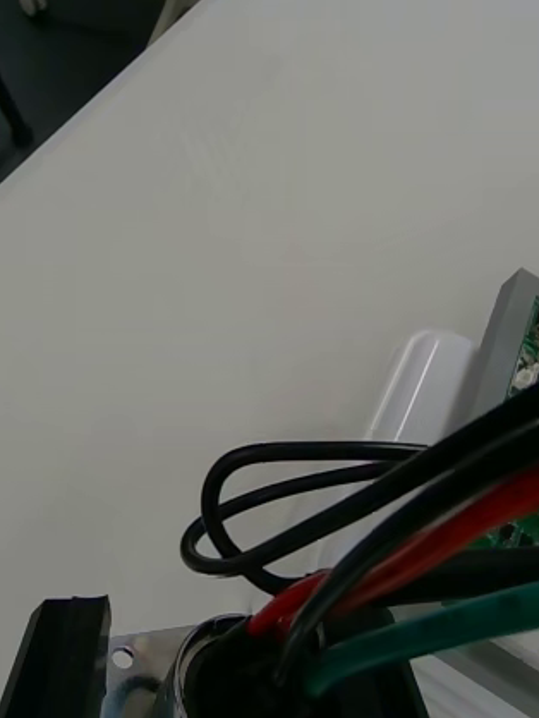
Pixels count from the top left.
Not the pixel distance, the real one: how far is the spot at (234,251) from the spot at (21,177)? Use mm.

142 millimeters

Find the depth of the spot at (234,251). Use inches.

16.9 inches

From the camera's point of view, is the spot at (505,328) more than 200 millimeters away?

Yes

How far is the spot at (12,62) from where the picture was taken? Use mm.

1444 millimeters

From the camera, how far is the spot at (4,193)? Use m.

0.400 meters

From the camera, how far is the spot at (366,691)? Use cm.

8.2 centimeters

